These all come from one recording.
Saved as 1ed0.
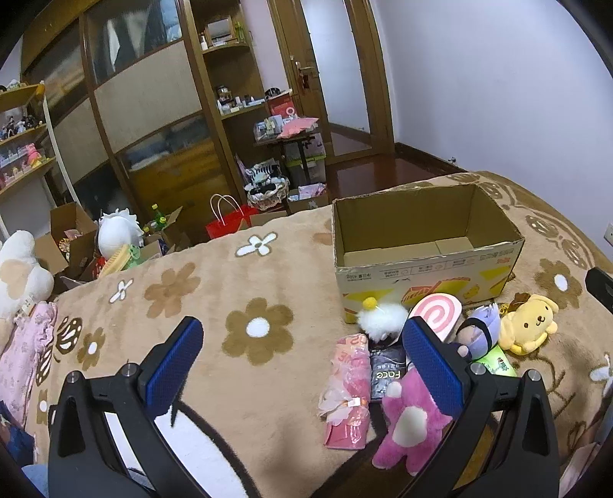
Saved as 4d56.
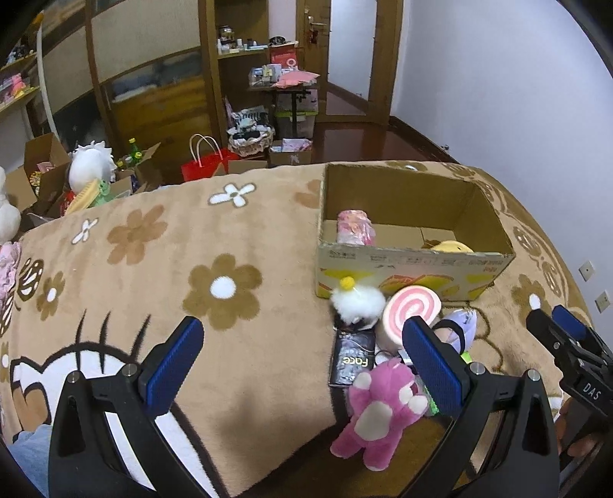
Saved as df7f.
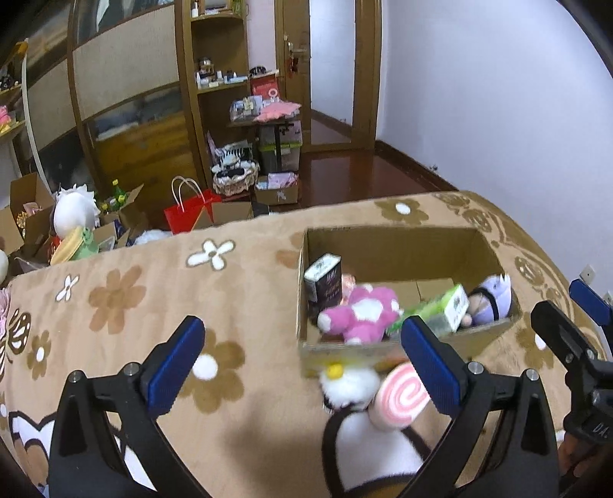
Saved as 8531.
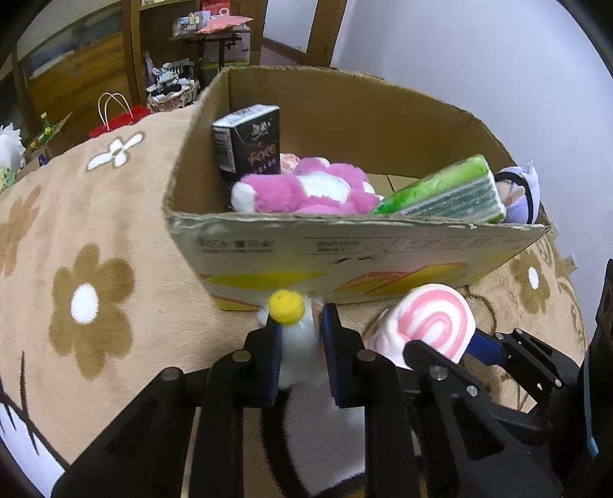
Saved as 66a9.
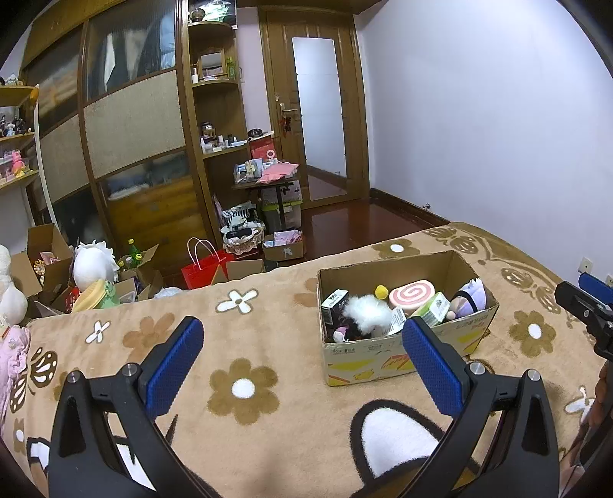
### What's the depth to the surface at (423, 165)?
159.4 cm

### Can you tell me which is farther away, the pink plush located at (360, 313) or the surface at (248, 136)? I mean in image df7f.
the surface at (248, 136)

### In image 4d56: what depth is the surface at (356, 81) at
170.4 cm

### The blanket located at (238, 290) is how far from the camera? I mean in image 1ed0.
40.4 cm

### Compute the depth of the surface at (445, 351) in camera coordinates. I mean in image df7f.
7.4 cm

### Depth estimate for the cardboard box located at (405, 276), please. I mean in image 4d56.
24.4 cm

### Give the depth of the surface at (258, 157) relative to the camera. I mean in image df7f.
151.9 cm

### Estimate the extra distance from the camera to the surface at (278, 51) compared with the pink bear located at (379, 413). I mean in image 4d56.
103.8 cm

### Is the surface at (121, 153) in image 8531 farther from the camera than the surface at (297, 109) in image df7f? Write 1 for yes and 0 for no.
0

